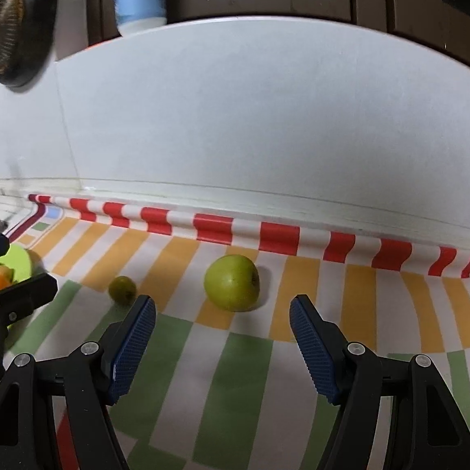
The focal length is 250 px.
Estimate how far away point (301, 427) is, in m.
0.129
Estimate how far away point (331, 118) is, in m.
0.201
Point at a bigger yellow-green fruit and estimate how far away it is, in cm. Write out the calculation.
Location: (231, 283)
Edges: (203, 283), (259, 283)
Size in the image = 259 − 203 = 56 px
Real size ≈ 4.8 cm
Depth = focal length × real size / size in the image = 250 × 4.8 / 56 = 21.4 cm
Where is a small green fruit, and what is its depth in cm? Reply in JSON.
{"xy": [122, 291], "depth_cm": 21.7}
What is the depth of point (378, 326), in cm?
18.9
